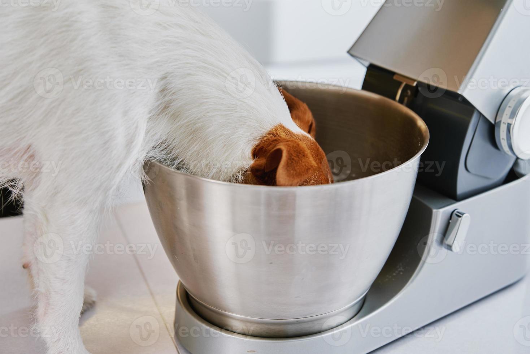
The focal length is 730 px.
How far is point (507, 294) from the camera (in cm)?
74.0
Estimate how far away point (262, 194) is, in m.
0.529
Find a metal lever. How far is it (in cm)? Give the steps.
Position in the image: (457, 230)
Edge pixels: (452, 250), (463, 211)
Apparent span = √((463 - 452)² + (250 - 211)²) = 41 px
Physical span ≈ 3.7 cm
Distance = focal length · physical span / apparent span = 730 · 3.7 / 41 = 65.9 cm
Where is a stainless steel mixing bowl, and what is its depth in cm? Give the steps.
Position in the image: (294, 226)
Edge pixels: (191, 294), (426, 131)
Apparent span = √((426 - 191)² + (294 - 131)²) = 286 px
Physical span ≈ 22.7 cm
Distance = focal length · physical span / apparent span = 730 · 22.7 / 286 = 57.9 cm
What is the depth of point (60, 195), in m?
0.580
